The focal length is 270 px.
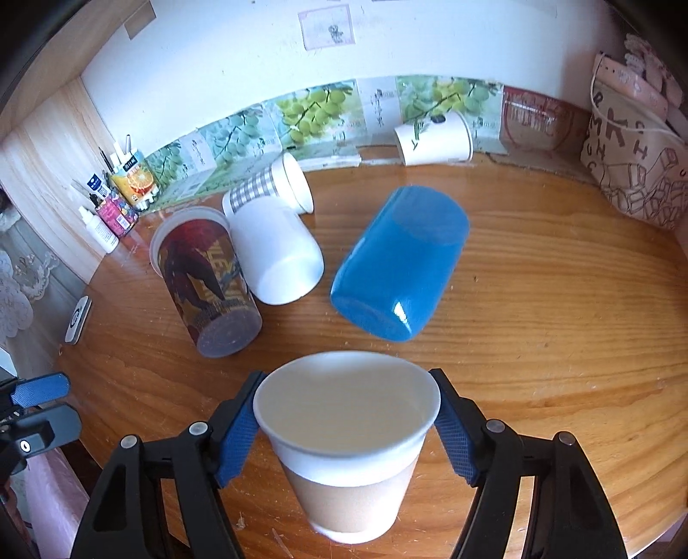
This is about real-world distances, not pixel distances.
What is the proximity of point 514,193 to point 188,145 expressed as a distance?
57.7 centimetres

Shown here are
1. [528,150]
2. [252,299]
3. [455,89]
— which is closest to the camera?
[252,299]

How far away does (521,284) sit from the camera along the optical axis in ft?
0.61

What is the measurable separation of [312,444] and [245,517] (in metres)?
0.14

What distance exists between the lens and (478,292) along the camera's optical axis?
191mm

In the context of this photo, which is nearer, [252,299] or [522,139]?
[252,299]

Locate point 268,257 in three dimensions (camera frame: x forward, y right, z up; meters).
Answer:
(0.183, -0.058, 0.033)

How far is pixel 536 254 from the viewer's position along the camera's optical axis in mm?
198

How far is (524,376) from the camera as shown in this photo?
0.493 feet

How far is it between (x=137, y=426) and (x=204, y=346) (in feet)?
0.47

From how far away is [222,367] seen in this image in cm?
20.1

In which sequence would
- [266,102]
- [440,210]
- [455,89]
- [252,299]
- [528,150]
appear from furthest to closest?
[266,102] → [528,150] → [455,89] → [252,299] → [440,210]

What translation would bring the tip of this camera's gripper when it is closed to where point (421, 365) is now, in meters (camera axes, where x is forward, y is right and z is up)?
(0.043, 0.049, -0.005)

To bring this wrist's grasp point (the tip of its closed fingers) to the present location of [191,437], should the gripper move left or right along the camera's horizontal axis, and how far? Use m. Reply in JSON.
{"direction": "left", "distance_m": 0.051}

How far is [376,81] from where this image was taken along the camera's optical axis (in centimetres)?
28.0

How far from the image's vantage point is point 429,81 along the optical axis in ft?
0.86

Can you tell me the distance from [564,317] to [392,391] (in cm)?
17.4

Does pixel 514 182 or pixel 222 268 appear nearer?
pixel 222 268

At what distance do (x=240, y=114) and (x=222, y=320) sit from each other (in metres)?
0.39

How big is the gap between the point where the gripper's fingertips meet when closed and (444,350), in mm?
80

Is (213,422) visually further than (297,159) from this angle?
No

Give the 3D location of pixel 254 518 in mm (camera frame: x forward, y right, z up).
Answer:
(131, -65, -151)

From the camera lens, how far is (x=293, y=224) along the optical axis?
20.2cm

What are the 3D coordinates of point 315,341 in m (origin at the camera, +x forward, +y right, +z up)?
(0.198, -0.025, -0.029)

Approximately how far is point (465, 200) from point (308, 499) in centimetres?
28.8

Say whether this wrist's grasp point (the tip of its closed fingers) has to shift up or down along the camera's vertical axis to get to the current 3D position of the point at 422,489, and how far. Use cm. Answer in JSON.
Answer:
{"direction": "down", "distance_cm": 7.7}

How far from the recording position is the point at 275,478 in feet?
0.48
